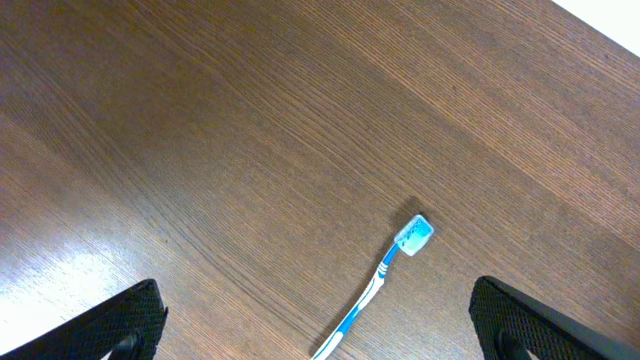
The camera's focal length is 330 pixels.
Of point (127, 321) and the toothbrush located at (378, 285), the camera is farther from the toothbrush located at (378, 285).
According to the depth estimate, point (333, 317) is 333 mm from the camera.
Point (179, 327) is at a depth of 347 mm.
